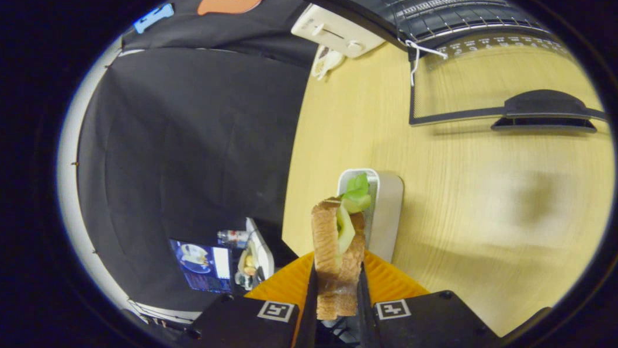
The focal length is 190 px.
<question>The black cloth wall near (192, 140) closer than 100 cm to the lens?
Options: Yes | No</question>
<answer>Yes</answer>
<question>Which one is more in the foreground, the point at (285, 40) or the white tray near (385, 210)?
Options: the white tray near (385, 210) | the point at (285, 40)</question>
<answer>the white tray near (385, 210)</answer>
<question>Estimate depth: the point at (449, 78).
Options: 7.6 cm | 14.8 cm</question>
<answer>14.8 cm</answer>
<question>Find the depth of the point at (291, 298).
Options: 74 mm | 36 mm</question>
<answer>74 mm</answer>
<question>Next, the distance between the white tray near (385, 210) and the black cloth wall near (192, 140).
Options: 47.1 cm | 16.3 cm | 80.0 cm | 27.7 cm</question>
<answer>80.0 cm</answer>
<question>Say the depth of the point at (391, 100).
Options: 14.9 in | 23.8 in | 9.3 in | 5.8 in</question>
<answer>9.3 in</answer>
